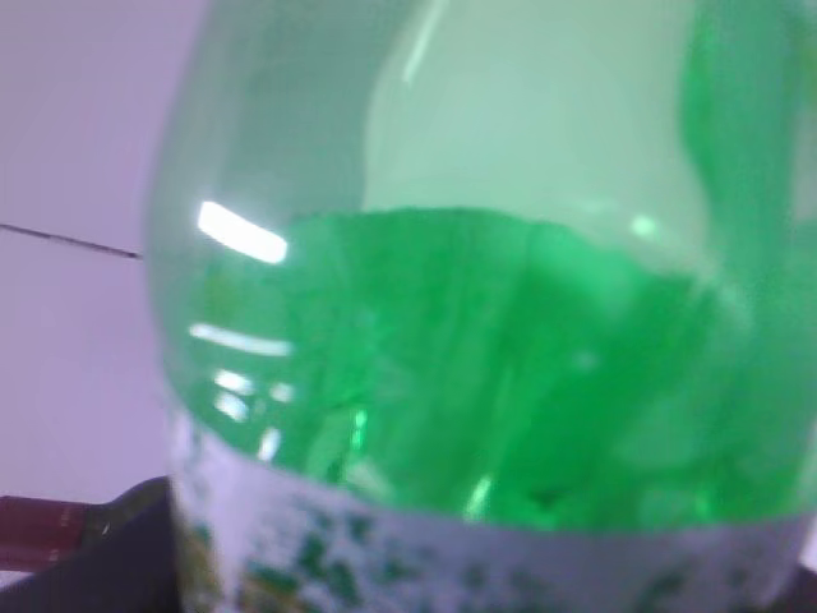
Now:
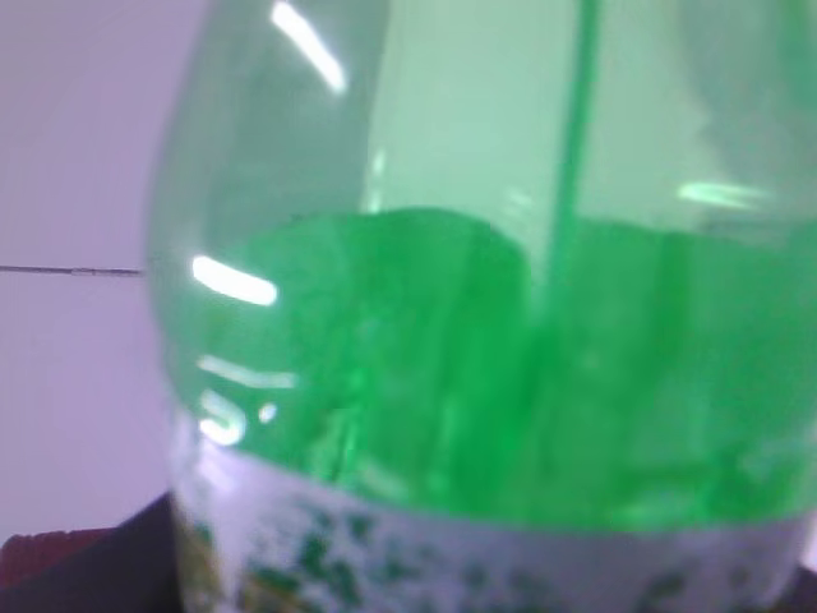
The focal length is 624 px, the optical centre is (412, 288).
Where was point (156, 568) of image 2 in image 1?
on the gripper
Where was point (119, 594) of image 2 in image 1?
on the gripper
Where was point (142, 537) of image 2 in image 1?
on the gripper
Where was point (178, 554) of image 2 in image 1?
on the gripper
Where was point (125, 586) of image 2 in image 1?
on the gripper
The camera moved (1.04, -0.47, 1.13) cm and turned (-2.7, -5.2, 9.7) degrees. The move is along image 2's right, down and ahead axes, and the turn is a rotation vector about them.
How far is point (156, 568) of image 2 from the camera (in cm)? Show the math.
Match in image 1: it moves with the camera, so can't triangulate
Depth ≈ 6.9 cm
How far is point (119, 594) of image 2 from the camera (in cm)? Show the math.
Match in image 1: it moves with the camera, so can't triangulate
Depth ≈ 6.3 cm
